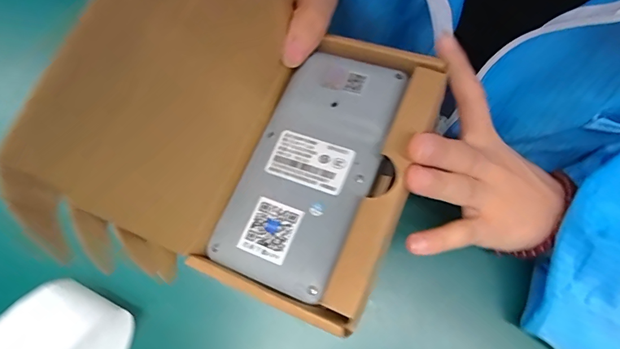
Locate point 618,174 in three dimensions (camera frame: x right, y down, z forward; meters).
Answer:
(0.178, 0.000, 0.240)

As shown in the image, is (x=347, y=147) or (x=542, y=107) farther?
(x=542, y=107)

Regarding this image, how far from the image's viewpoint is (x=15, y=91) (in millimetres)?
596

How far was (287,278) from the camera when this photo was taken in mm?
184

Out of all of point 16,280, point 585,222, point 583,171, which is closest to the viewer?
point 585,222

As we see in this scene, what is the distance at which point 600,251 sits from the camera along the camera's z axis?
0.731ft

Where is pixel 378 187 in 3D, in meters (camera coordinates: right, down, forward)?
(0.031, 0.006, 0.189)

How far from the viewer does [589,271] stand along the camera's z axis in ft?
0.746

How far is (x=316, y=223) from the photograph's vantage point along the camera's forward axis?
19.1 cm

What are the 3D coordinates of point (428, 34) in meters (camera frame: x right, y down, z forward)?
(0.073, -0.086, 0.257)

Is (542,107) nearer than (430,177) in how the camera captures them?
No

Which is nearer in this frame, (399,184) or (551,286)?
(399,184)

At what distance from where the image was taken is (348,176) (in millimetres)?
196

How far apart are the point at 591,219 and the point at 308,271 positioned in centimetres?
16.3

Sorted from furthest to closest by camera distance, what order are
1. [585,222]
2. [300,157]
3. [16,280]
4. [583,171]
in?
1. [16,280]
2. [583,171]
3. [585,222]
4. [300,157]

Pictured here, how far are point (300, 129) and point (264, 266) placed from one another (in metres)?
0.070

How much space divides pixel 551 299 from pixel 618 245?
0.155ft

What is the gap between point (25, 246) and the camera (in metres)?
0.666

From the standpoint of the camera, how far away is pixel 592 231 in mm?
225

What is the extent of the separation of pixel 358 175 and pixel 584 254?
13.8 centimetres

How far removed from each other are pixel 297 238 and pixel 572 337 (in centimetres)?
18.1

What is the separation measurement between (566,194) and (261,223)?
18.9cm

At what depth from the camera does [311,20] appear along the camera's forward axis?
0.210 m
